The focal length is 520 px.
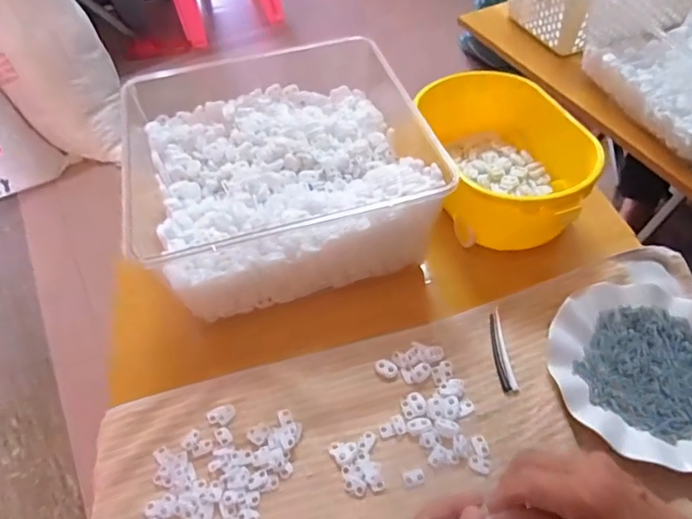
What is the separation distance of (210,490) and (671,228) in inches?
43.89

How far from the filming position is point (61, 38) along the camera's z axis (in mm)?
1396

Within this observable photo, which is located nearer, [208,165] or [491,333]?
[491,333]

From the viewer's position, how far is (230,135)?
2.032 ft

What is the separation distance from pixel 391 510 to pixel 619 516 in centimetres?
18.6

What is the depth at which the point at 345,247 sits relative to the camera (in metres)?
0.502

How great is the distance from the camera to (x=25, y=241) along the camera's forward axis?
134.9 centimetres

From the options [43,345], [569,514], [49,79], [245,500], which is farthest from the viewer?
[49,79]

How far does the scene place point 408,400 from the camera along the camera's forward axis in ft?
1.578

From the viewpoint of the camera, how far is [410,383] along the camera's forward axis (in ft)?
1.614

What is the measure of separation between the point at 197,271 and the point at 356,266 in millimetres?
158

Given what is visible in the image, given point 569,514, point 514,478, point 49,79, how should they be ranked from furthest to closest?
point 49,79 → point 514,478 → point 569,514

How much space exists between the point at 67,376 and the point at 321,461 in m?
0.850

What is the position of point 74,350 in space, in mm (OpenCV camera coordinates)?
(-579, 194, 1137)

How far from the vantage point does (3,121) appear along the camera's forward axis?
1.364 meters

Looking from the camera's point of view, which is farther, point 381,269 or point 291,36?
point 291,36

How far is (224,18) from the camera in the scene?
246.5 centimetres

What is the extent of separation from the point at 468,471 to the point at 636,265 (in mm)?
309

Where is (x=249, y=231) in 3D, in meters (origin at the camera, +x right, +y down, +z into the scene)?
(-0.094, -0.028, 0.513)

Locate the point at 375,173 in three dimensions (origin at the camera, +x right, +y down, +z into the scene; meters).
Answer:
(0.033, -0.096, 0.573)

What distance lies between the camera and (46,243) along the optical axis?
53.00 inches

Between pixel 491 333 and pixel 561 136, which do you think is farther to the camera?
pixel 561 136
